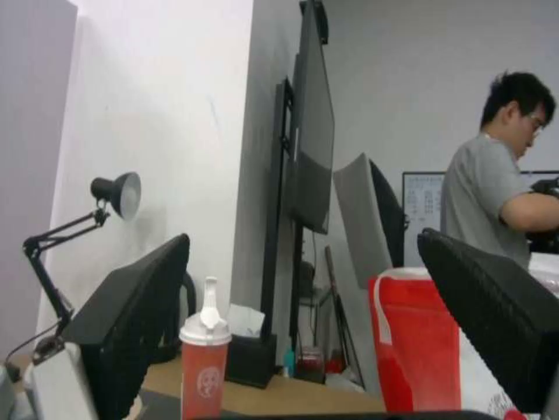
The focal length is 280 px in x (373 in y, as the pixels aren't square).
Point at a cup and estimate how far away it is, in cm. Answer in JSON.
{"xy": [204, 362], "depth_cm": 45.5}
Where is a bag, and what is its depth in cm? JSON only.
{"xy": [419, 344], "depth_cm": 32.6}
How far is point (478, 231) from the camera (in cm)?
112.7
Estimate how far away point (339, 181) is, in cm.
204.5
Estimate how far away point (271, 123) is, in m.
1.274
